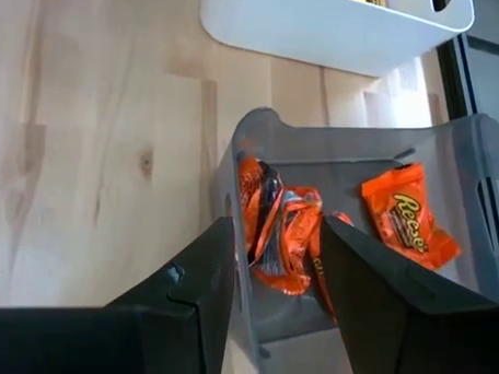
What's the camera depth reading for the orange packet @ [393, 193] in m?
0.270
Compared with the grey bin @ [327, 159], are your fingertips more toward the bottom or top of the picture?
bottom
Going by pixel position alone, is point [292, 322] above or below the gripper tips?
below
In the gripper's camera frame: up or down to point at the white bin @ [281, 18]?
up
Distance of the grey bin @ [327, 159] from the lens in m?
0.266
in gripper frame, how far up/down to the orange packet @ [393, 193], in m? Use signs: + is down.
0.052
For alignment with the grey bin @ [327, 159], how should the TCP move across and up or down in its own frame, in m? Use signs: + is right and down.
(0.046, 0.027)
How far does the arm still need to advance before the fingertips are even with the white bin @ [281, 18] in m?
0.165
